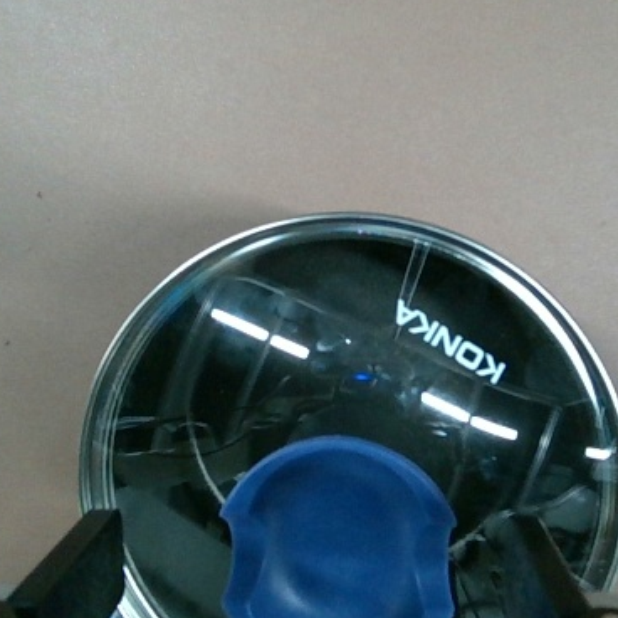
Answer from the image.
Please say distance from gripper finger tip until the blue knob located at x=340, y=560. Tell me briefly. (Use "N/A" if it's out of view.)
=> 0.008 metres, roughly.
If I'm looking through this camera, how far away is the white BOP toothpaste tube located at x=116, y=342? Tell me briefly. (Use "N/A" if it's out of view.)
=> N/A
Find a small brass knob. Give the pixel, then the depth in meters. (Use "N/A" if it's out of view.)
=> N/A
